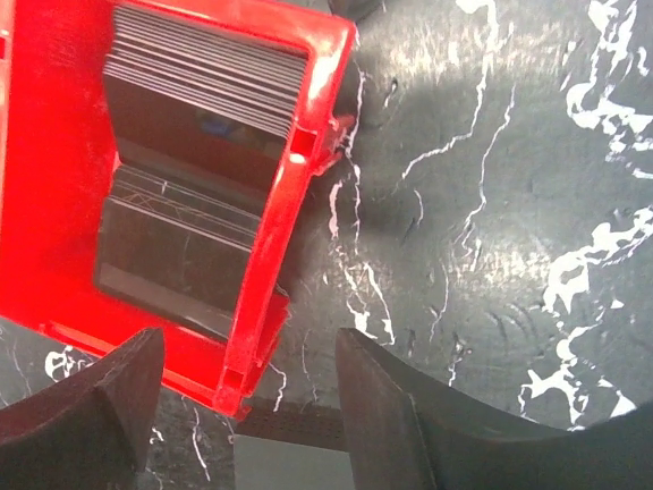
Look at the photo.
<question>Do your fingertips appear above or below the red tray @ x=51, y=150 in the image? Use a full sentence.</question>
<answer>The fingertips appear below the red tray @ x=51, y=150 in the image.</answer>
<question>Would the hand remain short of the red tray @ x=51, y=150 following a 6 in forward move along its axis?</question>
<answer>Nope</answer>
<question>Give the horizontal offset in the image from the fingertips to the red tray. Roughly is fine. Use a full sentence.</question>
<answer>For the fingers to line up with the red tray, the hand should shift 3 in left.</answer>
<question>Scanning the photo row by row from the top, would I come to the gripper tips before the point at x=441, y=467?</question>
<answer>Yep.</answer>
